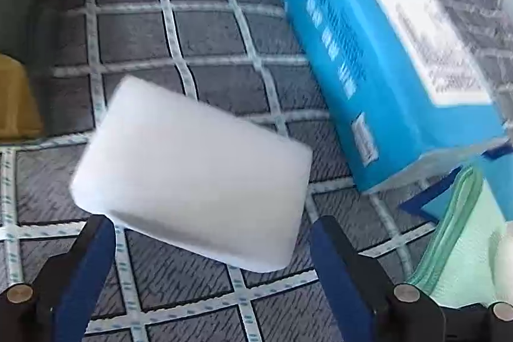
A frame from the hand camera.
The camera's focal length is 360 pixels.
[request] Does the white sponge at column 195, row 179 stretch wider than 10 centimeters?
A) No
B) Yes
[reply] A
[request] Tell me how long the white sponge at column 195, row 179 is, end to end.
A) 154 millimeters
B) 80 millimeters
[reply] B
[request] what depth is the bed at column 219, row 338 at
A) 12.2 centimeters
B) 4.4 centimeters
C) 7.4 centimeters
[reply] A
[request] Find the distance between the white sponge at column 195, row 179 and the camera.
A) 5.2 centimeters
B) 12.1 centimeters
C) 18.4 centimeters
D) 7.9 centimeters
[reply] B
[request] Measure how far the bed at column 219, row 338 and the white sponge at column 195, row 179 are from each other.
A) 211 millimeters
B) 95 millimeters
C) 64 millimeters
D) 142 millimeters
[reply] C
